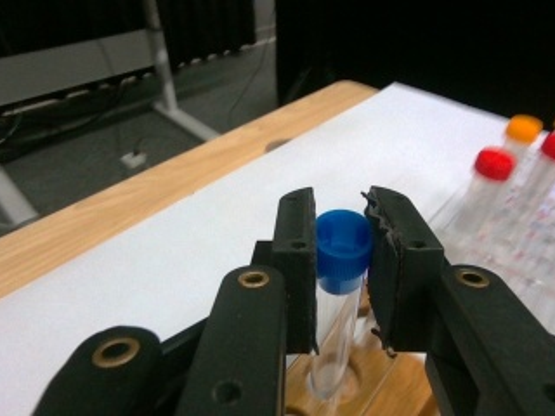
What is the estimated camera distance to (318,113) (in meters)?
0.567

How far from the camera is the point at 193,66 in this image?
7.887 ft

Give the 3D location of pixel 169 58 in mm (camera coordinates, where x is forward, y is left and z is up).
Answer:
(2245, 628, 876)

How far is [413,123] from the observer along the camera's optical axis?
50.0 centimetres

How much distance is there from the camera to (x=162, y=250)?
32.7 cm

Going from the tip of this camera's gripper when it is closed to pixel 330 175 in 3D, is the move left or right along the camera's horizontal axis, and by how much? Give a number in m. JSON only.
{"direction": "right", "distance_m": 0.040}

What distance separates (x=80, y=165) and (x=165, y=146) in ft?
1.090

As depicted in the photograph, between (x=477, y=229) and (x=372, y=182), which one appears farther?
(x=372, y=182)

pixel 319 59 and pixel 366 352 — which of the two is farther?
pixel 319 59

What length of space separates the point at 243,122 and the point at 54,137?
0.827 m

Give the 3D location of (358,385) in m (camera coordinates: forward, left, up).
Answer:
(0.151, -0.033, -0.073)

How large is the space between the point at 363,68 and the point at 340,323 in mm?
1259

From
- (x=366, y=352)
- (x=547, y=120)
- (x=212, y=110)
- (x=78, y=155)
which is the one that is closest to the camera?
(x=366, y=352)

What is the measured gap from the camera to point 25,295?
0.961 feet

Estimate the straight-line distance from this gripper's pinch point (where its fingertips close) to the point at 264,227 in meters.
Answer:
0.237

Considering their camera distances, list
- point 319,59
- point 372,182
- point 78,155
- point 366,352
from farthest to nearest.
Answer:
point 78,155 > point 319,59 > point 372,182 > point 366,352

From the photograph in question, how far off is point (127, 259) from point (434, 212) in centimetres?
28.4

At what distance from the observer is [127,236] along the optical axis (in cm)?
34.0

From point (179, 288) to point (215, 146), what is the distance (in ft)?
0.804

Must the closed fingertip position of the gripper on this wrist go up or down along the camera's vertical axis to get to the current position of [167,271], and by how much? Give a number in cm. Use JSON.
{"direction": "down", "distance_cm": 4.3}

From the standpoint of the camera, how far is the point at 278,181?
0.401 m

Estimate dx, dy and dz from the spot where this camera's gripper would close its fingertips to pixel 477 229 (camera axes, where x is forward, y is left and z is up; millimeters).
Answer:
(121, -111, -6)

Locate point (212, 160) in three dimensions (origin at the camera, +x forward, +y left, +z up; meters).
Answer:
(0.470, 0.079, 0.059)

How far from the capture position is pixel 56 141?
66.52 inches

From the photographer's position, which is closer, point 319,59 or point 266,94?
point 319,59

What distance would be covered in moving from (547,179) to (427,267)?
0.721ft

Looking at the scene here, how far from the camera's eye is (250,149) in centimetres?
48.9
